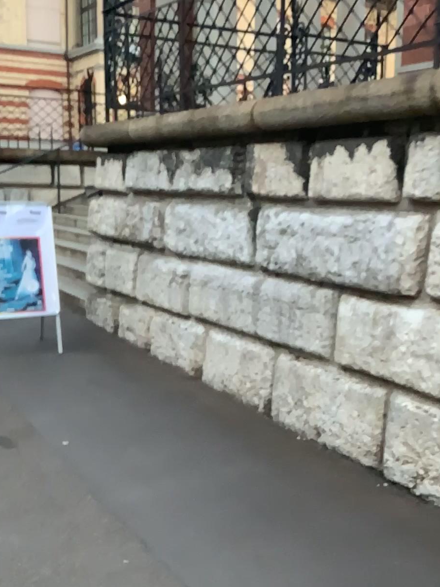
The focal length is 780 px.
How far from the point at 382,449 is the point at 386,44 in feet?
6.62

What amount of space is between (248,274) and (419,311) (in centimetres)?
148

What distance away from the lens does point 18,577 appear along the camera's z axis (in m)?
2.85

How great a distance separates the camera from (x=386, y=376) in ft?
12.6

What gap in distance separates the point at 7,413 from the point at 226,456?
4.38 ft

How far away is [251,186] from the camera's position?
16.0 ft

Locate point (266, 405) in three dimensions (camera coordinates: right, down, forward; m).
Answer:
(0.28, 0.69, 4.74)

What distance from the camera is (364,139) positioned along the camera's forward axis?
405 centimetres

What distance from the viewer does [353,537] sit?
3192 millimetres

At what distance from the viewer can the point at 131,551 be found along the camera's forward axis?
10.0ft

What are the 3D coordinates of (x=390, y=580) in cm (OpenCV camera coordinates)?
(63, 106, 284)

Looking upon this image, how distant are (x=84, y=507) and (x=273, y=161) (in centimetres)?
237

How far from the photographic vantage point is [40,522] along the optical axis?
3.30 meters

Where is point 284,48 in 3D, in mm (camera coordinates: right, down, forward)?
(394, -1490, 4727)

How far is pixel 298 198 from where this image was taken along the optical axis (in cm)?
450

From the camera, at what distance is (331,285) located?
422 centimetres
